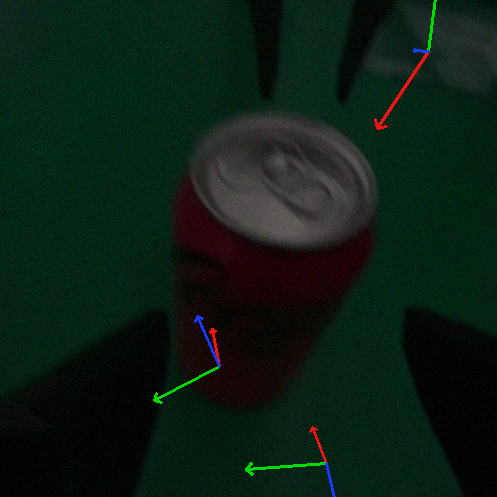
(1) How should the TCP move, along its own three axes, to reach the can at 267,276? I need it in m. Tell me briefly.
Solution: 0.003 meters left, 0.008 meters up and 0.016 meters forward, gripper frame.
